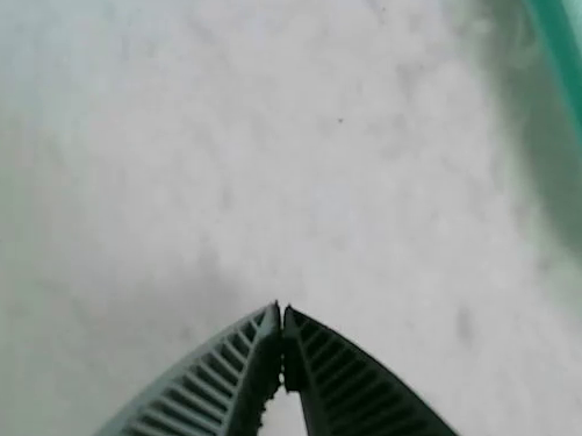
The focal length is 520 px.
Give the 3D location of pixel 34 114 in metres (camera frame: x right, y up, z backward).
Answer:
(-0.089, 0.036, -0.187)

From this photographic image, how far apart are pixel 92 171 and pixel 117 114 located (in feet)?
0.070

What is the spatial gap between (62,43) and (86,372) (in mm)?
114

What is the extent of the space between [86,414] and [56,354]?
2.1 centimetres

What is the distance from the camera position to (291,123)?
17.9 cm

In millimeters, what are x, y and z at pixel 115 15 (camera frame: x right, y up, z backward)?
(-62, 72, -190)

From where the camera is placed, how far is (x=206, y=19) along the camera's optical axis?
18.7cm

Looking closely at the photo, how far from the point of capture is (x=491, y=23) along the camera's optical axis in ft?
0.586

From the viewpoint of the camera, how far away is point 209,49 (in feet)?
0.606

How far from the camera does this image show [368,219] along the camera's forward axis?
17.3 cm

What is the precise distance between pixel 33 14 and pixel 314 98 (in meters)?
0.107

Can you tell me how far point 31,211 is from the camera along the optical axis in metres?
0.180

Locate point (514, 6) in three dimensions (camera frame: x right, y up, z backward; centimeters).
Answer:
(7.7, 7.3, -17.9)

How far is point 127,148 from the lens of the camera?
179mm

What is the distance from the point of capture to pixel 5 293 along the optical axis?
0.175 metres

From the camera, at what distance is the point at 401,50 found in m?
0.181

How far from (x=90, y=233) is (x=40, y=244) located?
0.67 inches

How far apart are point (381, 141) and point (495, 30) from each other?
55 millimetres
